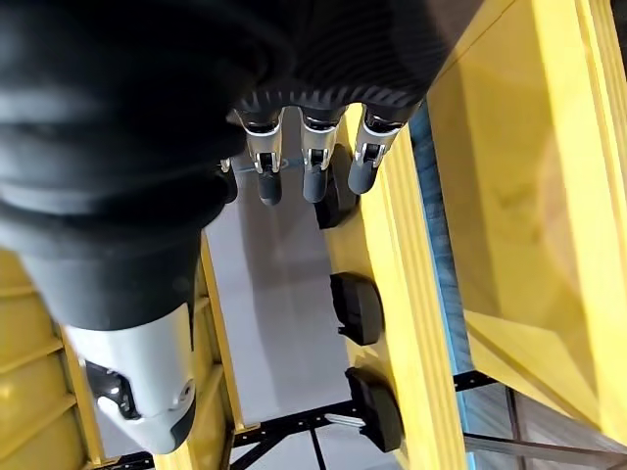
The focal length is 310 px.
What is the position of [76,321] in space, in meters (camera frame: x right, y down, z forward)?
(-0.044, 0.014, 0.061)

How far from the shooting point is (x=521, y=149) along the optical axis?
53.3cm

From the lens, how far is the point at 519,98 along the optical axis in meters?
0.511

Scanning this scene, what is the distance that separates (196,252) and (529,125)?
63.1cm

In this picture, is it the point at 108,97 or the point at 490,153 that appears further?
the point at 490,153

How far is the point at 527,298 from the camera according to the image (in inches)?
24.08

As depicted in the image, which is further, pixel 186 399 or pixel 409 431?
pixel 409 431

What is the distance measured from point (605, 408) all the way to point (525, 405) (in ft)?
1.543

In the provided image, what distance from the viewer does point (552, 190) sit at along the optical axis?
50.3 centimetres

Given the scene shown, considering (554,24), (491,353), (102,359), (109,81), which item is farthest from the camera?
(491,353)

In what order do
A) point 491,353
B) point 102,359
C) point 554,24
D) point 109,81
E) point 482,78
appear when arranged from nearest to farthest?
point 109,81
point 102,359
point 554,24
point 482,78
point 491,353

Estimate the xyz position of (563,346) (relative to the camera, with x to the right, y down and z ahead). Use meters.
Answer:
(0.483, 0.175, 0.561)

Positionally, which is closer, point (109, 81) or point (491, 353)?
point (109, 81)

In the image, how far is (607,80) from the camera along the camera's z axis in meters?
0.389

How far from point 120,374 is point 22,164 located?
47mm

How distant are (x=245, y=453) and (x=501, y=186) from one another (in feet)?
2.808

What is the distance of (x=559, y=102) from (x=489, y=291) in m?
0.414

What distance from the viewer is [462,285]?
2.653 feet

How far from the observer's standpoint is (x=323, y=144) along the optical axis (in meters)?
0.155

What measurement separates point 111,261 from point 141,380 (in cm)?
3.2

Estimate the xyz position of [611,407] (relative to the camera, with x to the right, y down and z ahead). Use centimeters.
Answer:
(51.2, 25.8, 49.3)

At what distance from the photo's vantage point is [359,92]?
8.4 centimetres

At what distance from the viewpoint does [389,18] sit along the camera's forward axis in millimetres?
64
